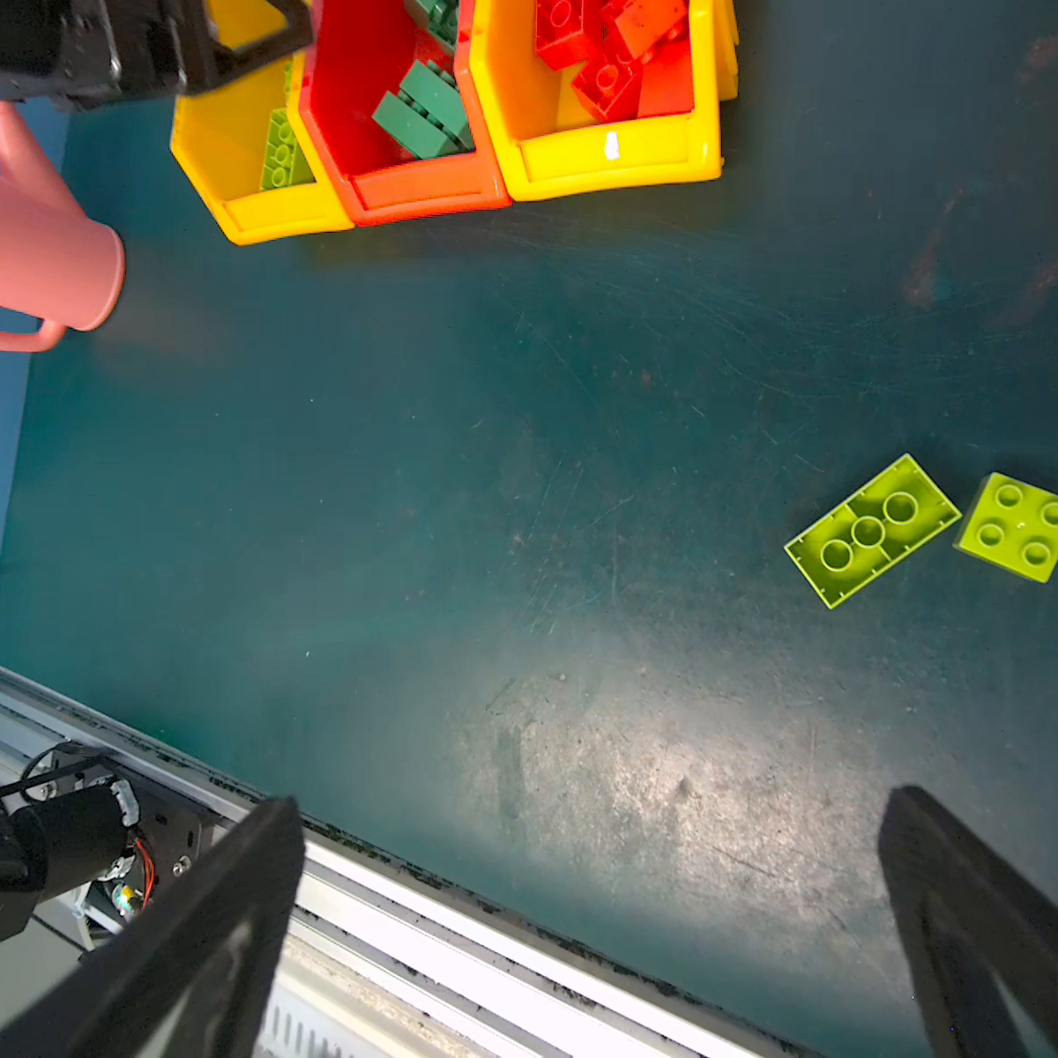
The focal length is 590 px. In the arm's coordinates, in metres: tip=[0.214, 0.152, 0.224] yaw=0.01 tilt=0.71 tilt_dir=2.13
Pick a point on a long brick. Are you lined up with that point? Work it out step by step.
Long brick: at (871, 531)
Where the gripper would land if lowered straight down: (760, 678)
Gap right in the picture ≈ 0.051 m
Gap up in the picture ≈ 0.064 m
Picture right, in the arm's axes = (cos(yaw), sin(yaw)) = (cos(0.01), sin(0.01)) = (1.000, 0.010)
Picture up, in the arm's axes = (-sin(yaw), cos(yaw)) = (-0.010, 1.000)
Move = gap right * picture right + gap up * picture up = 0.051 * (1.000, 0.010) + 0.064 * (-0.010, 1.000) = (0.050, 0.065) m
New position = tip + move = (0.214, 0.152) + (0.050, 0.065) = (0.264, 0.217) m
Distance to move = sqrt(0.050^2 + 0.065^2) = 0.082 m
Lined up (within 0.02 m)? 0.082 >= 0.02, so no
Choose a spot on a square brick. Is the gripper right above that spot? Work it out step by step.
Square brick: at (1017, 526)
Where the gripper would land if lowered straight down: (760, 678)
Gap right in the picture ≈ 0.104 m
Gap up in the picture ≈ 0.063 m
Picture right, in the arm's axes = (cos(yaw), sin(yaw)) = (cos(0.01), sin(0.01)) = (1.000, 0.010)
Picture up, in the arm's axes = (-sin(yaw), cos(yaw)) = (-0.010, 1.000)
Move = gap right * picture right + gap up * picture up = 0.104 * (1.000, 0.010) + 0.063 * (-0.010, 1.000) = (0.103, 0.064) m
New position = tip + move = (0.214, 0.152) + (0.103, 0.064) = (0.317, 0.216) m
Distance to move = sqrt(0.103^2 + 0.064^2) = 0.121 m
Lined up (within 0.02 m)? 0.121 >= 0.02, so no
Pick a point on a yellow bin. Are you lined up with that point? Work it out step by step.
Yellow bin: at (280, 213)
Where the gripper would land if lowered straight down: (760, 678)
Gap right in the picture ≈ -0.300 m
Gap up in the picture ≈ 0.279 m
Picture right, in the arm's axes = (cos(yaw), sin(yaw)) = (cos(0.01), sin(0.01)) = (1.000, 0.010)
Picture up, in the arm's axes = (-sin(yaw), cos(yaw)) = (-0.010, 1.000)
Move = gap right * picture right + gap up * picture up = -0.300 * (1.000, 0.010) + 0.279 * (-0.010, 1.000) = (-0.303, 0.276) m
New position = tip + move = (0.214, 0.152) + (-0.303, 0.276) = (-0.089, 0.428) m
Distance to move = sqrt((-0.303)^2 + 0.276^2) = 0.410 m
Lined up (within 0.02 m)? 0.410 >= 0.02, so no
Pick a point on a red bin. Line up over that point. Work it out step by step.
Red bin: at (430, 196)
Where the gripper would land if lowered straight down: (760, 678)
Gap right in the picture ≈ -0.174 m
Gap up in the picture ≈ 0.257 m
Picture right, in the arm's axes = (cos(yaw), sin(yaw)) = (cos(0.01), sin(0.01)) = (1.000, 0.010)
Picture up, in the arm's axes = (-sin(yaw), cos(yaw)) = (-0.010, 1.000)
Move = gap right * picture right + gap up * picture up = -0.174 * (1.000, 0.010) + 0.257 * (-0.010, 1.000) = (-0.177, 0.255) m
New position = tip + move = (0.214, 0.152) + (-0.177, 0.255) = (0.037, 0.407) m
Distance to move = sqrt((-0.177)^2 + 0.255^2) = 0.310 m
Already lined up (within 0.02 m)? 0.310 >= 0.02, so no
